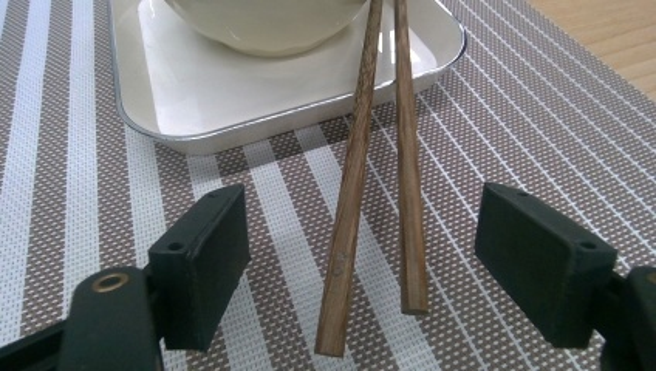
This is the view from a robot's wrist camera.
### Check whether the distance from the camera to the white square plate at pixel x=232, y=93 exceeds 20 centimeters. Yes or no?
No

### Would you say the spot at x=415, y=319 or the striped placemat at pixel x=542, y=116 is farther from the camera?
The striped placemat at pixel x=542, y=116

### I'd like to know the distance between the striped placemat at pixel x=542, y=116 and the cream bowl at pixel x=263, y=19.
About 12.8 centimeters

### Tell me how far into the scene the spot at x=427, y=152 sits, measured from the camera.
About 13.9 centimeters

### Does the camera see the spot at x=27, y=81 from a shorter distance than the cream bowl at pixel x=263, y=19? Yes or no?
No

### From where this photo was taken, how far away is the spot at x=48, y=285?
About 10.8 centimeters

